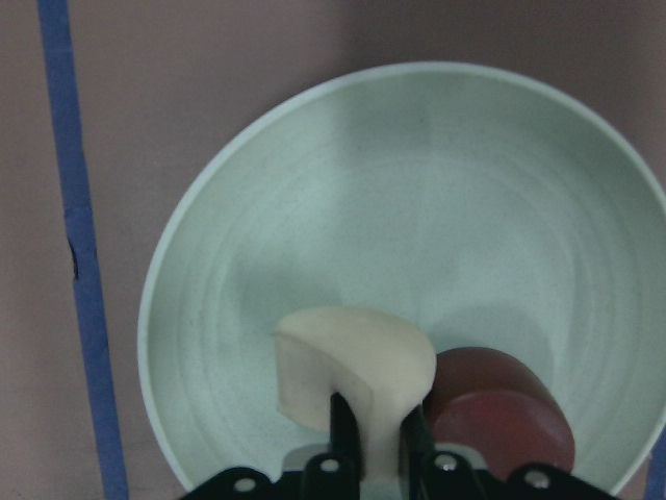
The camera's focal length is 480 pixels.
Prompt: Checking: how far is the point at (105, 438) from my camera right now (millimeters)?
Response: Close to 196 mm.

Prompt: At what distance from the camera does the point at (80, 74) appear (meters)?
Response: 0.166 m from the camera.

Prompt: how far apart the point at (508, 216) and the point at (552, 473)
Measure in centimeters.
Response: Approximately 10.3 cm.

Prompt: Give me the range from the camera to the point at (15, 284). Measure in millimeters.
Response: That's 180 mm.

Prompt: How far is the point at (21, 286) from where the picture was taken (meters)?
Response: About 0.180 m from the camera.

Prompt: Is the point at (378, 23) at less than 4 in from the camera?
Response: nope

